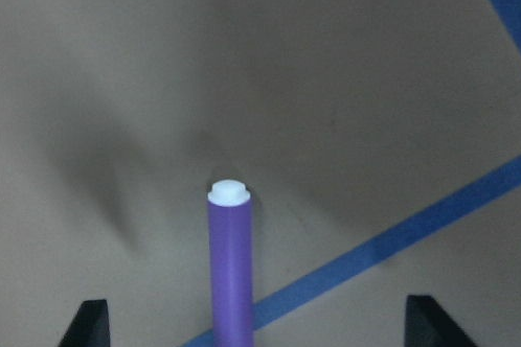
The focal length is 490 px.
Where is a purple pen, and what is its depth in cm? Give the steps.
Position in the image: (230, 226)
Opposite edges: (211, 282), (251, 281)
Size in the image = sqrt((251 - 211)^2 + (282 - 281)^2) = 40 px
Physical size: about 1.5 cm
Depth = focal length * physical size / size in the image = 490 * 1.5 / 40 = 18.4 cm
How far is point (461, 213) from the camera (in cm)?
17.7
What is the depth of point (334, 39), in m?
0.169
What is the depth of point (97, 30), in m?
0.175
